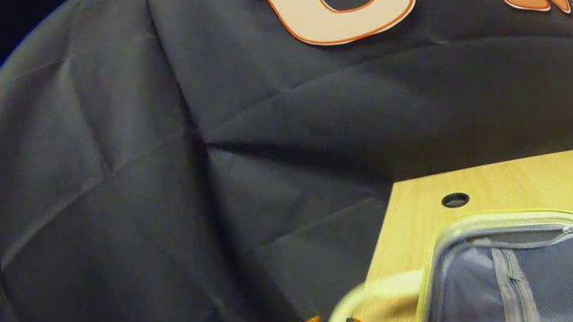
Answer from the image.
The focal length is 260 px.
**Question:** In this picture, how far from the camera is the suitcase at 526,320?
[A] 2.7 centimetres
[B] 5.4 centimetres
[C] 1.4 centimetres
[D] 10.8 centimetres
**Answer:** [D]

**Question:** In this picture, how far from the camera is the wooden table at 526,181?
[A] 168.1 centimetres
[B] 36.2 centimetres
[C] 78.0 centimetres
**Answer:** [B]

**Question:** In this picture, how far from the camera is point 278,231?
[A] 20.9 centimetres
[B] 11.0 centimetres
[C] 75.3 centimetres
[D] 39.7 centimetres
**Answer:** [C]

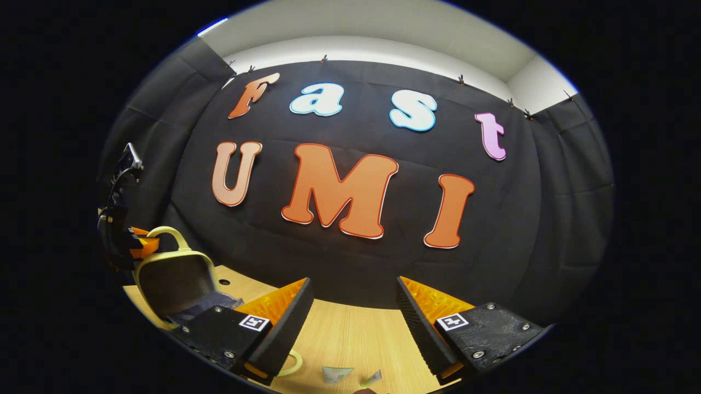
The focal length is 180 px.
**Question:** In this picture, how far from the camera is point 363,246?
[A] 29.6 centimetres
[B] 56.9 centimetres
**Answer:** [B]

**Question:** In this picture, how far from the camera is the table at 350,334?
[A] 42.7 centimetres
[B] 27.0 centimetres
**Answer:** [A]

**Question:** In this picture, how far from the camera is point 403,204?
[A] 6.7 centimetres
[B] 13.6 centimetres
[C] 27.5 centimetres
[D] 55.7 centimetres
**Answer:** [D]

